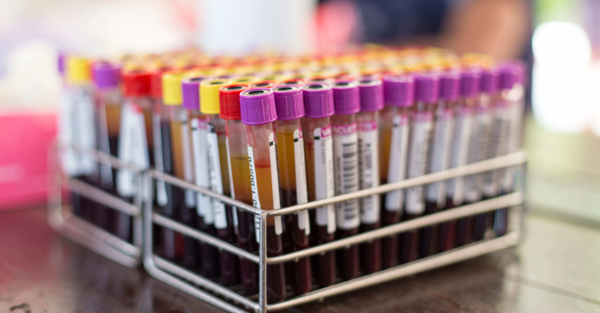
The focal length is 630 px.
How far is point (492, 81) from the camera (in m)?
0.375
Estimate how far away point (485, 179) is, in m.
0.386
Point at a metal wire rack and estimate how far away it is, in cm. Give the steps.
Location: (367, 280)
Edge pixels: (145, 265), (520, 211)
Size in pixels = √((520 - 145)² + (265 - 211)²) = 379 px
Real size ≈ 20.8 cm
Distance from the camera = focal length × real size / size in pixels = 630 × 20.8 / 379 = 34.6 cm
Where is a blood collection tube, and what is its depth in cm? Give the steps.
Location: (264, 176)
Edge pixels: (255, 88), (279, 300)
Size in pixels = √((279 - 255)² + (300 - 88)²) = 213 px
Real size ≈ 10.1 cm
Distance from the camera = focal length × real size / size in pixels = 630 × 10.1 / 213 = 29.9 cm
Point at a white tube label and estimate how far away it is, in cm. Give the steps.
Location: (324, 177)
Edge pixels: (323, 127), (328, 232)
Size in pixels = √((328 - 323)² + (232 - 127)²) = 105 px
Real size ≈ 5.2 cm
Distance from the camera = focal length × real size / size in pixels = 630 × 5.2 / 105 = 31.2 cm
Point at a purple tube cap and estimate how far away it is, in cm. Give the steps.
Location: (257, 106)
Edge pixels: (247, 90), (268, 123)
Size in pixels = √((268 - 247)² + (123 - 90)²) = 39 px
Real size ≈ 1.8 cm
Distance from the camera = focal length × real size / size in pixels = 630 × 1.8 / 39 = 29.1 cm
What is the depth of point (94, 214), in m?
0.419
